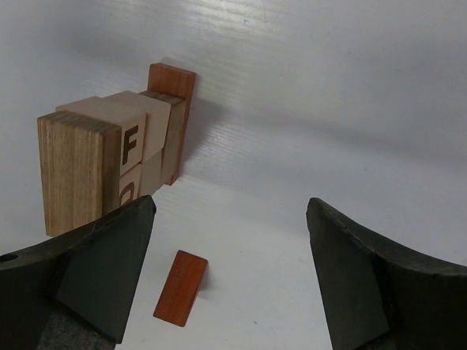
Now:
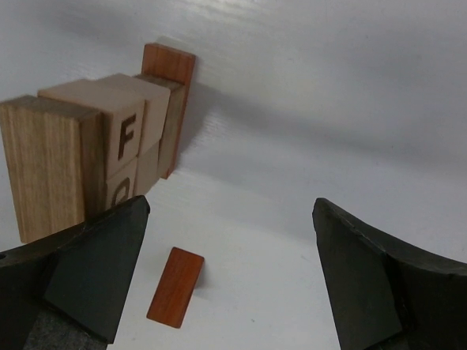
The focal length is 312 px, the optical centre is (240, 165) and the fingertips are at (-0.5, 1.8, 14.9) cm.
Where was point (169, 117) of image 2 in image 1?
[170, 129]
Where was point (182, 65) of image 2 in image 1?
[183, 82]
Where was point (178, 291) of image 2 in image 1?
[183, 292]
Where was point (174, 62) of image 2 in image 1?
[176, 79]
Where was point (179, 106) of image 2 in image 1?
[181, 119]
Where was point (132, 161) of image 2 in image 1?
[136, 167]
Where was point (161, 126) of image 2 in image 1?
[163, 136]
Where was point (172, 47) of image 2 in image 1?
[175, 66]
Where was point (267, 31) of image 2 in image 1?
[259, 50]
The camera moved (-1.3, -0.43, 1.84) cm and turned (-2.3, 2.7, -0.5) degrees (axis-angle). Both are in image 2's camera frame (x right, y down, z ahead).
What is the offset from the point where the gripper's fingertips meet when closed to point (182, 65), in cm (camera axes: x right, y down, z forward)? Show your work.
Same point in image 1: (183, 82)
Lens distortion: small
Without the rotation = (183, 82) rotated by (2.3, -2.7, 0.5) degrees = (168, 67)
Shift in x = 168 − 182 = -14 px
Pixels from centre = 168 − 240 = -72 px
Depth = (focal length × move right − pixels from centre × move ahead) ÷ shift = (312 × (-1.3) − (-72) × 1.84) ÷ (-14) = (-405.6 − (-132.48)) ÷ (-14) = -273.12 ÷ (-14) = 19.5 cm
Right of the camera = (x − centre x) × depth ÷ focal length = (182 − 240) × 19.5 ÷ 312 = -3.6 cm
Down from the camera = (y − centre y) × depth ÷ focal length = (65 − 165) × 19.5 ÷ 312 = -6.2 cm
From the fingertips = (right, down, depth) − fingertips = (-3.6, -6.2, 19.5) − (-0.5, 1.8, 14.9) = (-3.1, -8.0, 4.6) cm
Between the fingers? no
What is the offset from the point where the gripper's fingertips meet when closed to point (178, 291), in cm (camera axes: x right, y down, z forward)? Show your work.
Same point in image 1: (183, 292)
Lens distortion: small
Without the rotation = (183, 292) rotated by (2.3, -2.7, 0.5) degrees = (168, 278)
Shift in y = 278 − 291 = -13 px
Pixels from centre = 278 − 165 = 113 px
Depth = (focal length × move down − pixels from centre × move ahead) ÷ shift = (312 × (-0.43) − 113 × 1.84) ÷ (-13) = (-134.16 − 207.92) ÷ (-13) = -342.08 ÷ (-13) = 26.3 cm
Right of the camera = (x − centre x) × depth ÷ focal length = (178 − 240) × 26.3 ÷ 312 = -5.2 cm
Down from the camera = (y − centre y) × depth ÷ focal length = (291 − 165) × 26.3 ÷ 312 = 10.6 cm
From the fingertips = (right, down, depth) − fingertips = (-5.2, 10.6, 26.3) − (-0.5, 1.8, 14.9) = (-4.7, 8.8, 11.4) cm
Between the fingers? no
